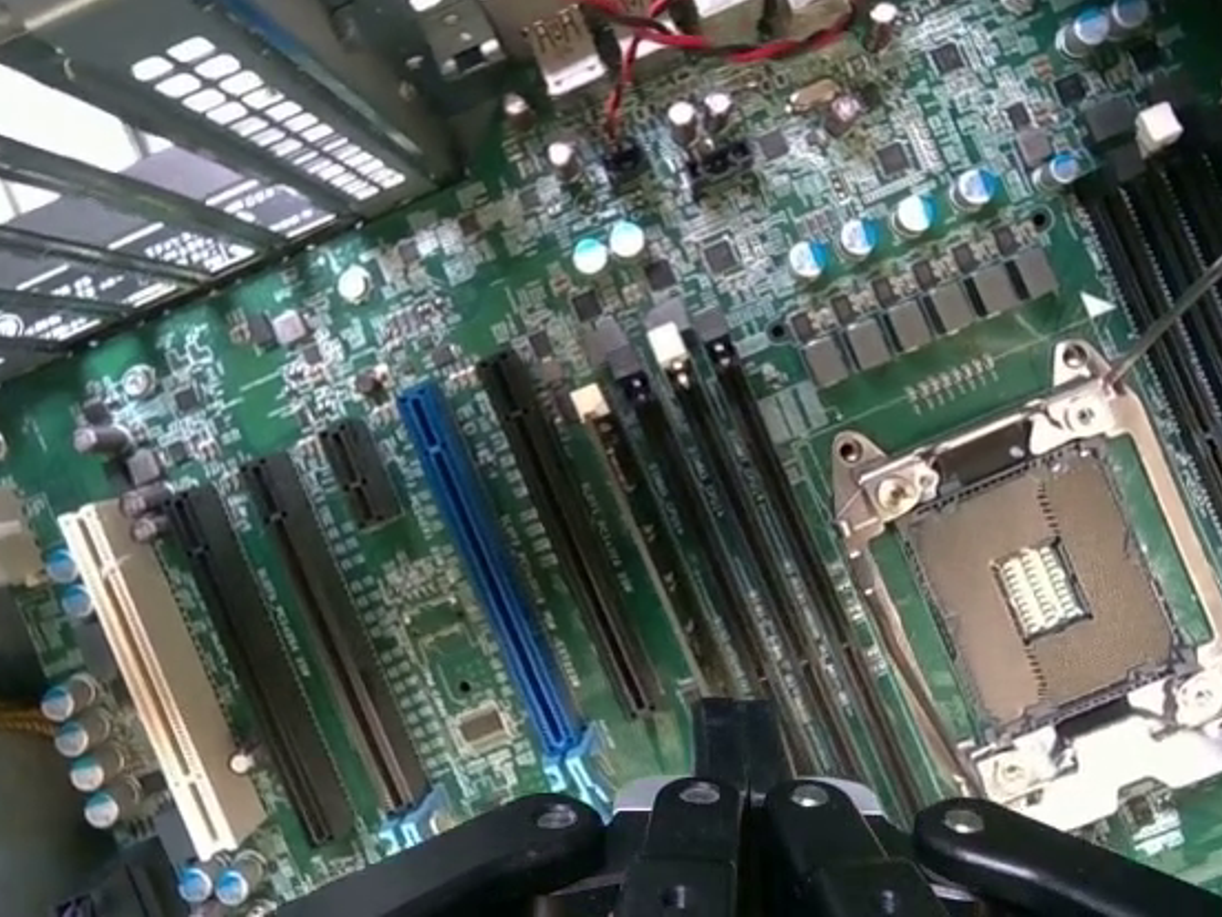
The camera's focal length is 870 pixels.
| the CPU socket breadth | 7.8 cm |
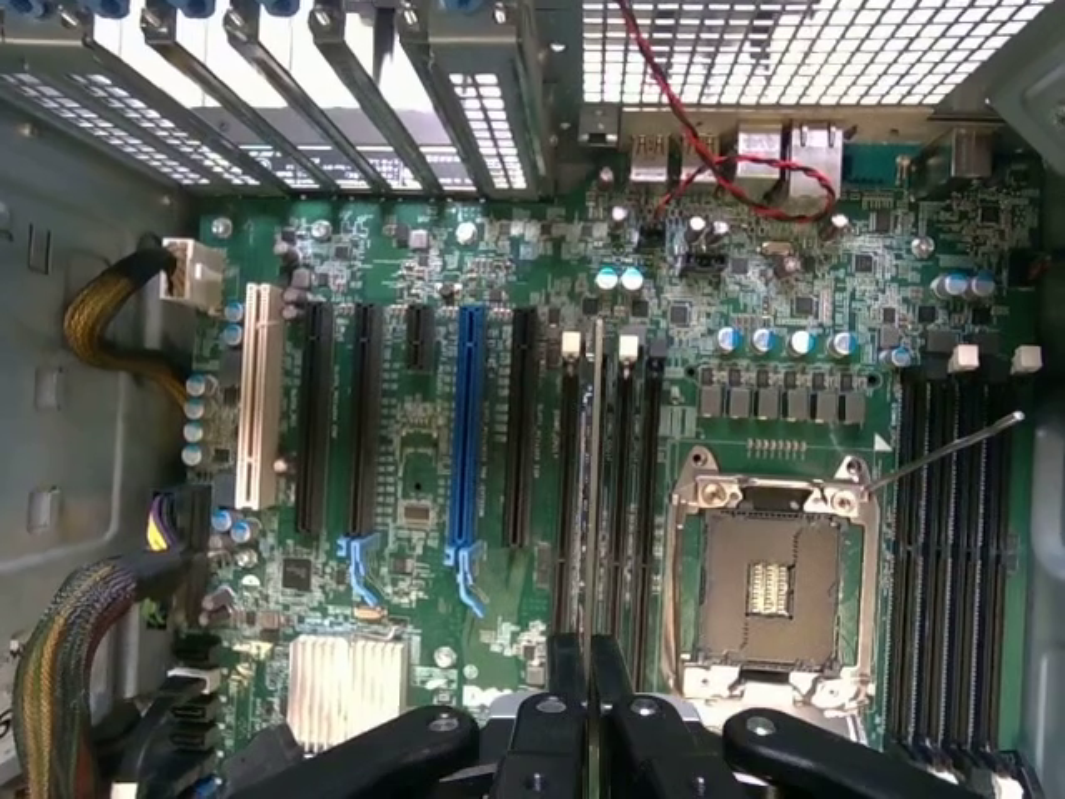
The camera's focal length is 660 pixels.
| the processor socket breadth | 7.9 cm |
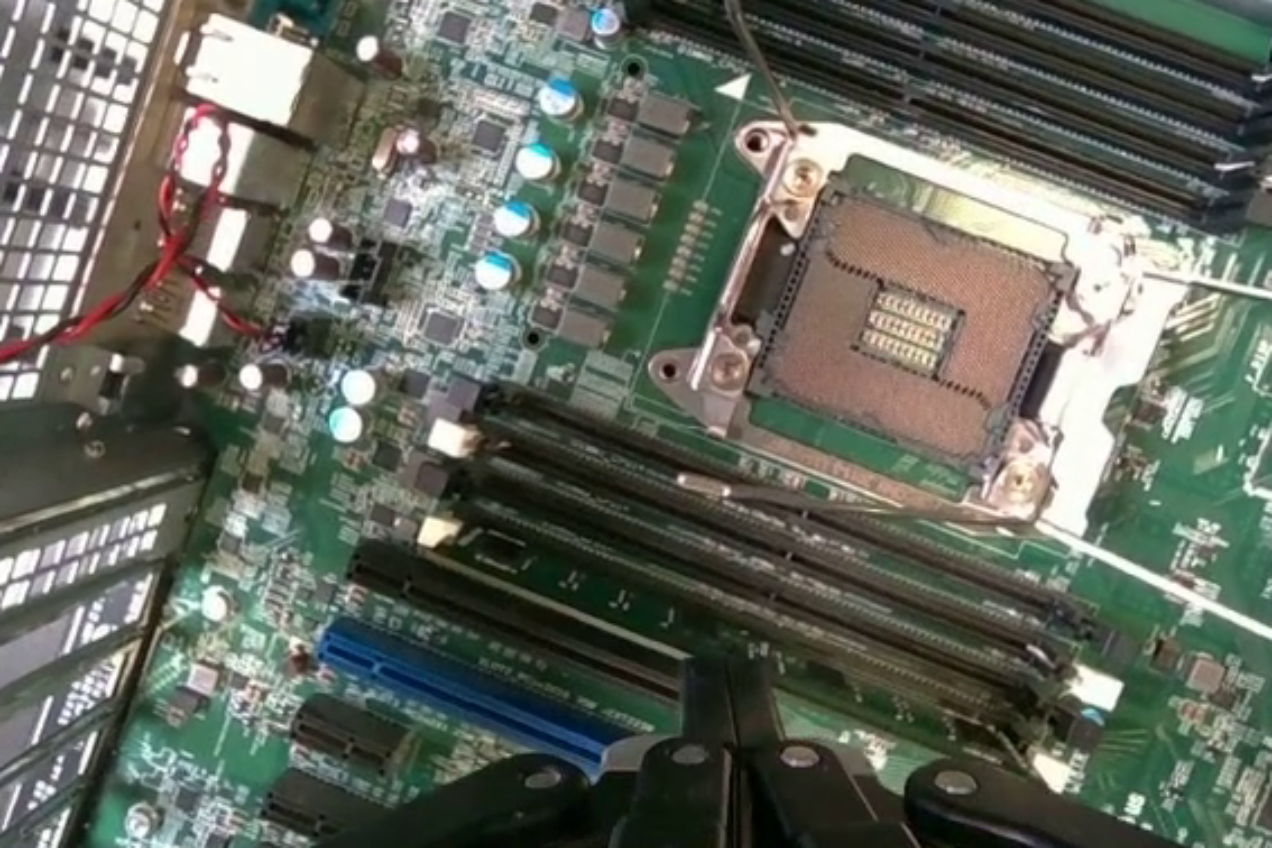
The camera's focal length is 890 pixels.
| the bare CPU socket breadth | 5.8 cm |
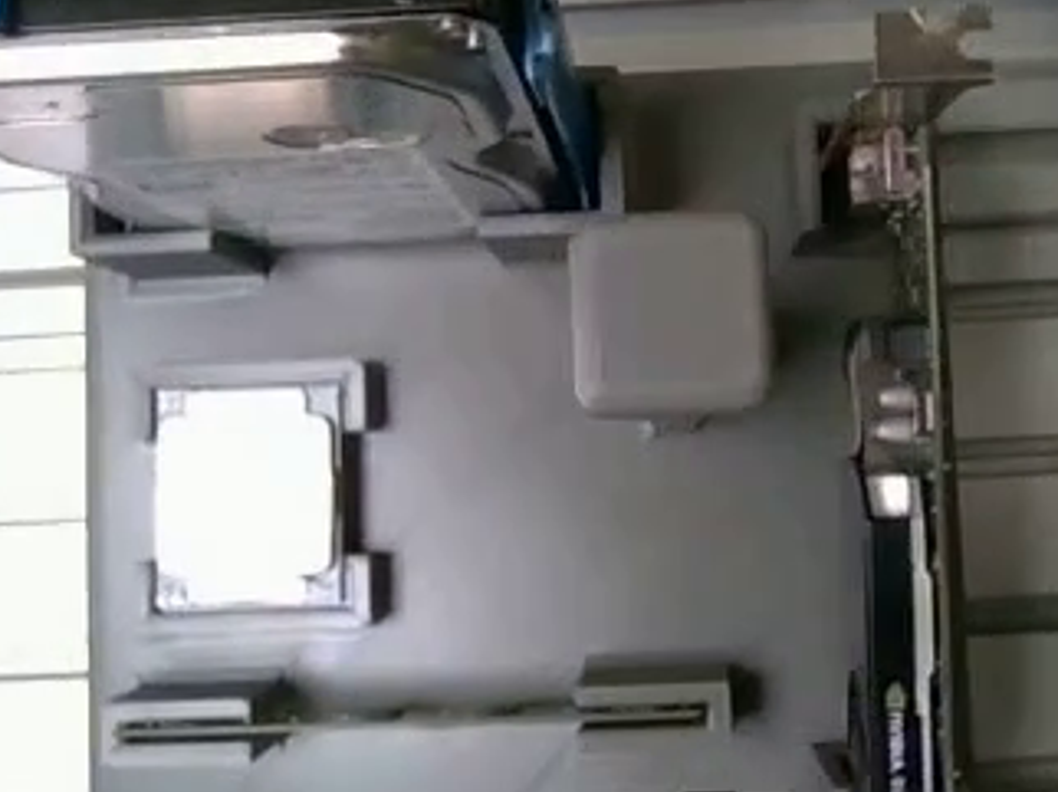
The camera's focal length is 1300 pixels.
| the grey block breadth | 2.9 cm |
